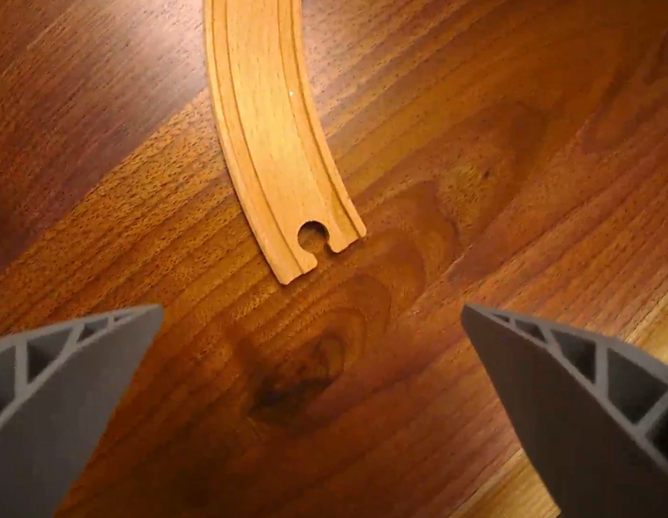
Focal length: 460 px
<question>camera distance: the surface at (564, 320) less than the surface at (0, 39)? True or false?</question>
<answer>False</answer>
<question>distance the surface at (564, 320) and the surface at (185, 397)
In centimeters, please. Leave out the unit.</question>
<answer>17</answer>
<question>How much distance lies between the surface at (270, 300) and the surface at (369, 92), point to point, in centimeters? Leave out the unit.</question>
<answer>10</answer>
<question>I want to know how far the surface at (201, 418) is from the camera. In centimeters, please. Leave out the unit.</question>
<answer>19</answer>
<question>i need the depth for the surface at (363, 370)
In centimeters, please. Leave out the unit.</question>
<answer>20</answer>
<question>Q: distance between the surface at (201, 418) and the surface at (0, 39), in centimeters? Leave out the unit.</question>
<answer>18</answer>
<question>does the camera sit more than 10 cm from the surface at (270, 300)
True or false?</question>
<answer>True</answer>
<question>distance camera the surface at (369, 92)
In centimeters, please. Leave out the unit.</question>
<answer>19</answer>
